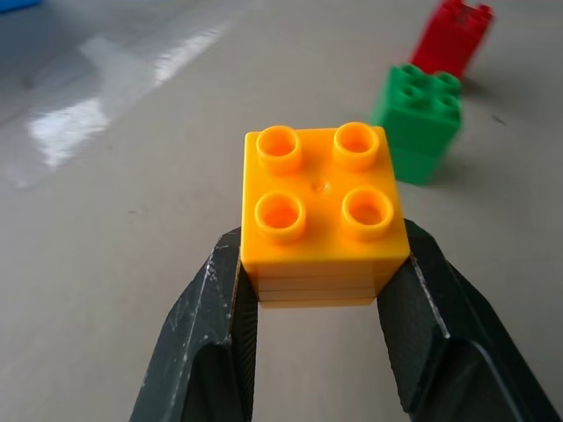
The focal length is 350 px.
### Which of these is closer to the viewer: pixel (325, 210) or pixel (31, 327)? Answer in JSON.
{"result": "pixel (325, 210)"}

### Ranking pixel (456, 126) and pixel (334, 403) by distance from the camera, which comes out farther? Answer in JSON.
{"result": "pixel (456, 126)"}

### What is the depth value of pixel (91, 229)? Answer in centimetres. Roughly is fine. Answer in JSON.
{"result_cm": 13}

